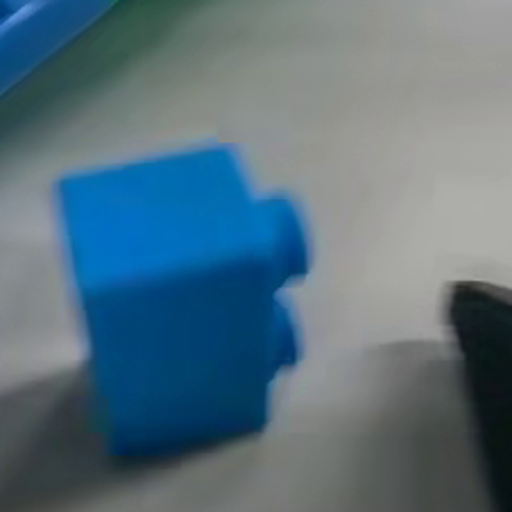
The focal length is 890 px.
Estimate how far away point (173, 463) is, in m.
0.11
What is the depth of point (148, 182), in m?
0.10
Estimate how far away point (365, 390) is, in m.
0.11
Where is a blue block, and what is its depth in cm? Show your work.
Position in the image: (182, 257)
Edges: (84, 319), (297, 278)
Size in pixels = sqrt((297 - 84)**2 + (319 - 278)**2) = 217 px
Physical size ~ 2.3 cm
Depth = focal length * physical size / size in pixels = 890 * 2.3 / 217 = 9.4 cm
